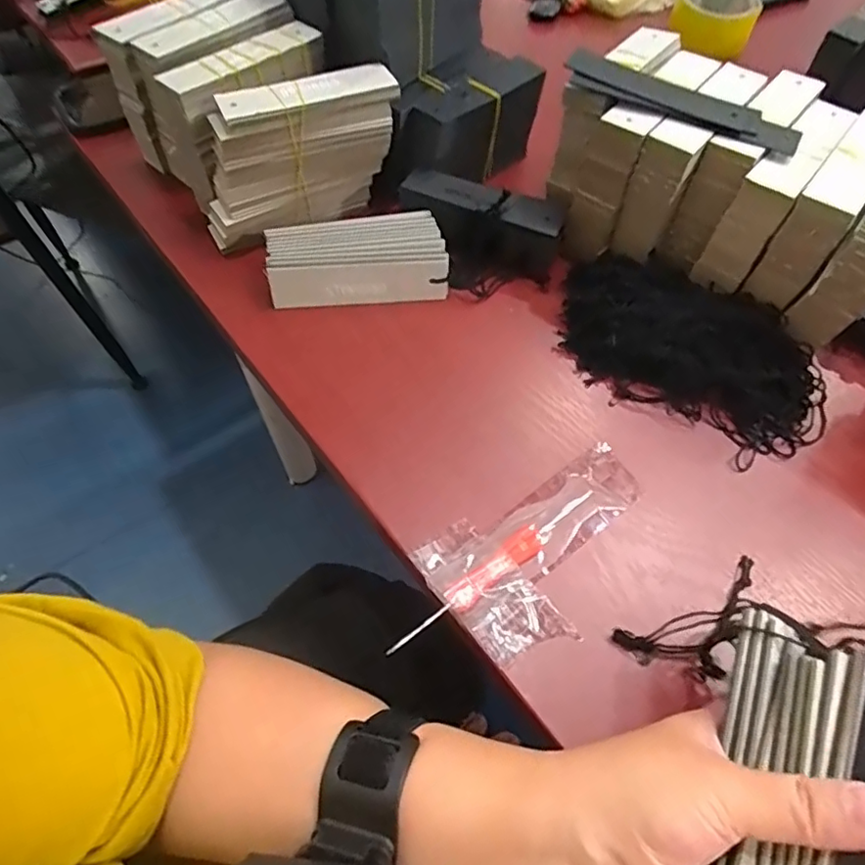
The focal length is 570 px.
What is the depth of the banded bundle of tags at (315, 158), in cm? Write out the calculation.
Edge pixels: (208, 120), (392, 120)
Real size ≈ 13.7 cm
Size in pixels = 392 - 208 = 184 px
Distance from the camera = focal length × real size / size in pixels = 570 × 13.7 / 184 = 42.4 cm
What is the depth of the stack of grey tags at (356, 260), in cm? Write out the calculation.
Edge pixels: (265, 266), (449, 255)
Real size ≈ 13.6 cm
Size in pixels = √((449 - 265)² + (266 - 255)²) = 184 px
Distance from the camera = focal length × real size / size in pixels = 570 × 13.6 / 184 = 42.1 cm
